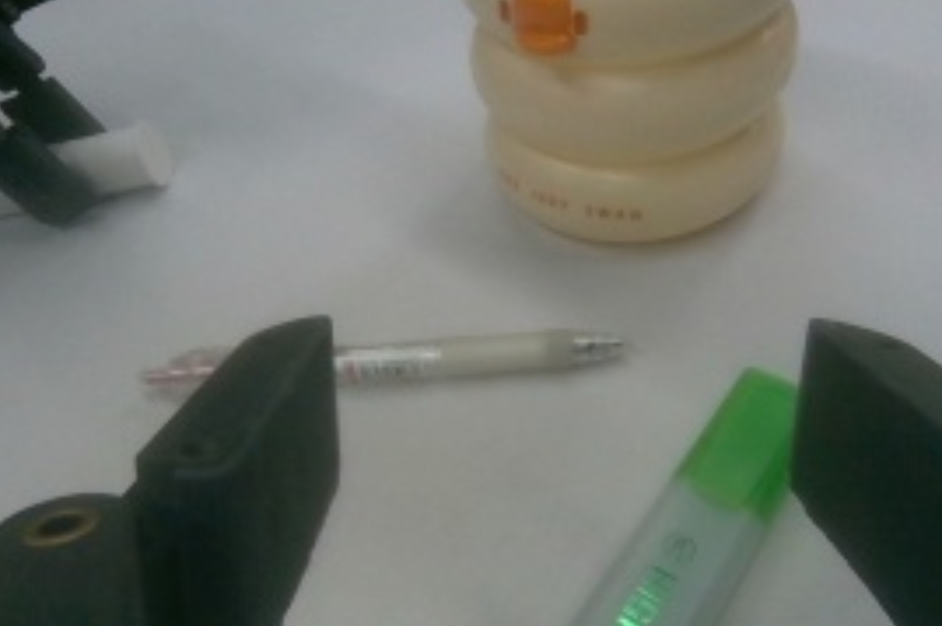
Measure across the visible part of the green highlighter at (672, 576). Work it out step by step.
Physical size ≈ 2.4 cm
Endpoints: (626, 545), (722, 610)
Size in the image = √((722 - 626)² + (610 - 545)²) = 116 px
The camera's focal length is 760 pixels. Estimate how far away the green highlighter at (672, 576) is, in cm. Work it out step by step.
Depth = focal length · physical size / size in the image = 760 · 2.4 / 116 = 15.7 cm
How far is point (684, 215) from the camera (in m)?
0.237
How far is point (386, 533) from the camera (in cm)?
19.6
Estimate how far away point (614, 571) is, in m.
0.169
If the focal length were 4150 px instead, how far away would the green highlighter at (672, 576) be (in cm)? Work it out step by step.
Depth = focal length · physical size / size in the image = 4150 · 2.4 / 116 = 85.9 cm
